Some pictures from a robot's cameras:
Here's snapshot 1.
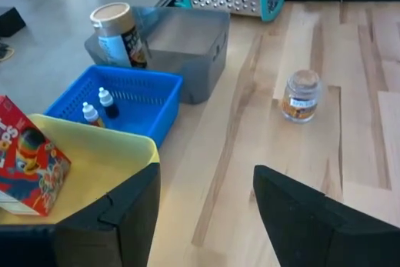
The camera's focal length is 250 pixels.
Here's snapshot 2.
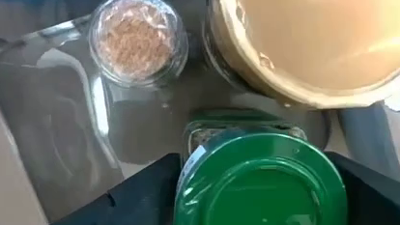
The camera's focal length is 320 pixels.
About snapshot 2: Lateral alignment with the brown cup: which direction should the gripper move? right
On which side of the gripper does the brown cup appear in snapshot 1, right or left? left
